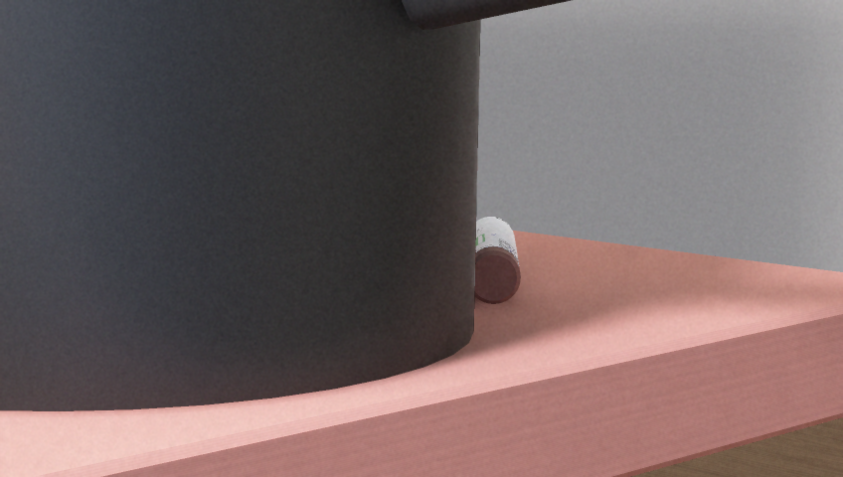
[request] How far off is the marker at (x=495, y=261) from whoever took this picture (cm)? Reply in plain English.
[reply] About 51.8 cm from the camera.
[request] depth from camera for the surface at (x=84, y=447)
(in cm) Reply in plain English.
[reply] Close to 37.4 cm.
[request] The surface at (x=285, y=457) vs the surface at (x=445, y=335), which is nearer the lens? Reply in plain English.
[reply] That would be the surface at (x=285, y=457).
[request] Estimate the camera's range to the surface at (x=468, y=394). (in cm) Reply in plain English.
[reply] The camera is 42.4 cm from the surface at (x=468, y=394).
[request] I'm trying to figure out how much farther back the surface at (x=690, y=323) is than the surface at (x=88, y=269). Any idea (cm)? Reply in plain English.
[reply] Estimated 9.5 cm.
[request] Find the depth of the surface at (x=173, y=302). (in cm) Reply in plain English.
[reply] Around 40.1 cm.
[request] How far is it from the surface at (x=173, y=302) over to the marker at (x=495, y=261) (cm)? Reply in plain English.
[reply] Just about 13.6 cm.
